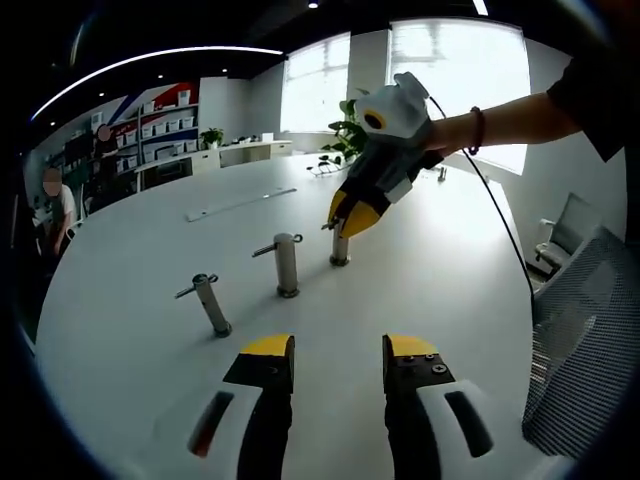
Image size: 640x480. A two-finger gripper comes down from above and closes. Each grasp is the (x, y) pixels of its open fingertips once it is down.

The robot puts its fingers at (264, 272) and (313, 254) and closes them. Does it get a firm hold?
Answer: No

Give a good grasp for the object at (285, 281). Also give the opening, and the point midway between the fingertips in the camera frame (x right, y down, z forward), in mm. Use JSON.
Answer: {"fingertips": [[245, 276], [315, 258]], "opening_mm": 73, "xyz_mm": [-50, 23, 199]}

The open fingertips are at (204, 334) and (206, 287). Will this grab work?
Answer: Yes

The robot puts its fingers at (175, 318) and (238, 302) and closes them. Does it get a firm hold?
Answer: Yes

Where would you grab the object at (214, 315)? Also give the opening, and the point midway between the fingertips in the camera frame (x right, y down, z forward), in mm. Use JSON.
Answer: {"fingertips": [[167, 318], [247, 297]], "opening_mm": 77, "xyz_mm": [-105, 54, 146]}

